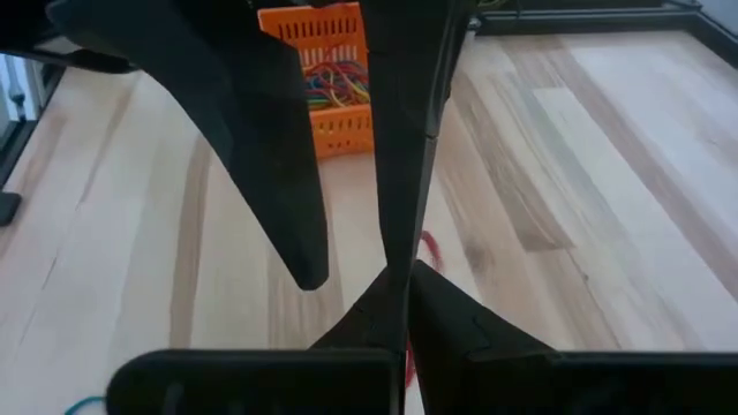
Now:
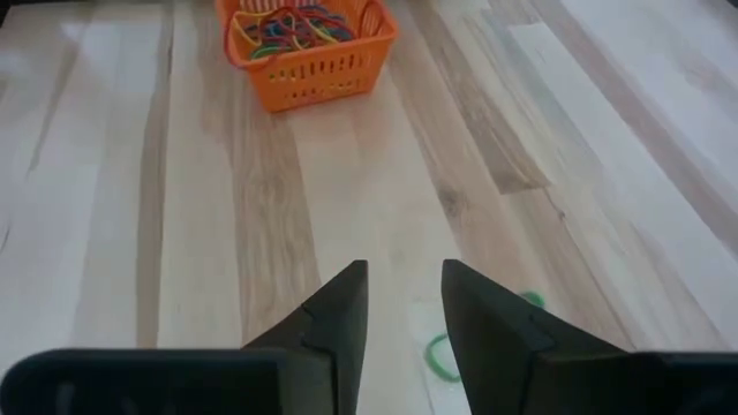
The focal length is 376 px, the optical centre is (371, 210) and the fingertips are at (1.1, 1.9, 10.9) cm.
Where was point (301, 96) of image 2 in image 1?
[337, 147]
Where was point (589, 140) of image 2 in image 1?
[611, 203]
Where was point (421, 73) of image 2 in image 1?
[449, 130]
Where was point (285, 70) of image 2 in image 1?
[324, 123]
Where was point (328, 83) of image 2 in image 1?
[362, 137]
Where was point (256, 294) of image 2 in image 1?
[285, 342]
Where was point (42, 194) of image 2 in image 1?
[88, 227]
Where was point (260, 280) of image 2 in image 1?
[289, 328]
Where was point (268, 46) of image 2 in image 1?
[308, 99]
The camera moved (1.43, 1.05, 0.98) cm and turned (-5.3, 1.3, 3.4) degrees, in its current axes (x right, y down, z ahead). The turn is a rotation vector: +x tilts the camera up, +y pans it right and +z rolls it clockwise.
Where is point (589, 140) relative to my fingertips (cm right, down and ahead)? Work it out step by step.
Same point in image 1: (611, 203)
Lens distortion: small, but the parallax is too slight for a reliable depth
Depth ≈ 29.0 cm
Right of the camera ≈ 17.0 cm
Down from the camera ≈ -5.5 cm
Offset = (right, down, depth) − fingertips = (17.0, -5.5, 29.0) − (1.1, 1.9, 10.9) = (15.9, -7.4, 18.1) cm
Would closing now pinch that exact spot? no
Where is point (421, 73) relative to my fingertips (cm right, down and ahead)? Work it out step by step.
Same point in image 1: (449, 130)
Lens distortion: small
With the camera's turn undone = (449, 130) rotated by (5.3, -1.3, -3.4) degrees = (436, 89)
Disparity in y = 89 − 73 = 16 px
Pixels from centre = 89 − 210 = -121 px
Depth = (focal length × move down − pixels from centre × move ahead) ÷ disparity = (376 × 1.05 − (-121) × 0.98) ÷ 16 = (394.8 − (-118.58)) ÷ 16 = 513.38 ÷ 16 = 32.1 cm
Right of the camera = (x − centre x) × depth ÷ focal length = (421 − 371) × 32.1 ÷ 376 = 4.3 cm
Down from the camera = (y − centre y) × depth ÷ focal length = (73 − 210) × 32.1 ÷ 376 = -11.7 cm
Offset = (right, down, depth) − fingertips = (4.3, -11.7, 32.1) − (1.1, 1.9, 10.9) = (3.2, -13.6, 21.2) cm
Would closing now pinch that exact spot? no
